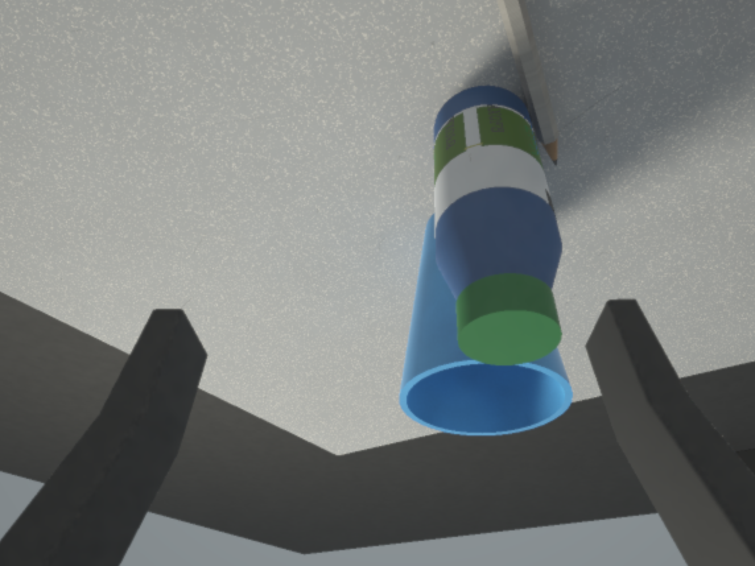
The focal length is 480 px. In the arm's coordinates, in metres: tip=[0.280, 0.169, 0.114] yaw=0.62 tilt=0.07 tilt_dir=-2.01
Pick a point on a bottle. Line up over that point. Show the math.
Bottle: at (495, 227)
Where the gripper would land: (410, 83)
Offset right in the picture: about 0.028 m
Offset up in the picture: about -0.003 m
Picture right, in the arm's axes = (cos(yaw), sin(yaw)) = (cos(0.62), sin(0.62)) = (0.814, 0.581)
Picture up, in the arm's axes = (-sin(yaw), cos(yaw)) = (-0.581, 0.814)
Move = offset right * picture right + offset up * picture up = 0.028 * (0.814, 0.581) + (-0.003) * (-0.581, 0.814) = (0.025, 0.014) m
Target = tip + move = (0.280, 0.169) + (0.025, 0.014) = (0.305, 0.183) m
Length of the move = sqrt(0.025^2 + 0.014^2) = 0.029 m
Lined up before the move (within 0.02 m)? 0.029 >= 0.02, so no
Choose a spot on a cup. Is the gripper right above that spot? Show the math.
Cup: at (470, 385)
Where the gripper would land: (410, 83)
Offset right in the picture: about 0.032 m
Offset up in the picture: about -0.115 m
Picture right, in the arm's axes = (cos(yaw), sin(yaw)) = (cos(0.62), sin(0.62)) = (0.814, 0.581)
Picture up, in the arm's axes = (-sin(yaw), cos(yaw)) = (-0.581, 0.814)
Move = offset right * picture right + offset up * picture up = 0.032 * (0.814, 0.581) + (-0.115) * (-0.581, 0.814) = (0.093, -0.075) m
Target = tip + move = (0.280, 0.169) + (0.093, -0.075) = (0.373, 0.094) m
Length of the move = sqrt(0.093^2 + (-0.075)^2) = 0.119 m
Lined up (within 0.02 m)? 0.119 >= 0.02, so no
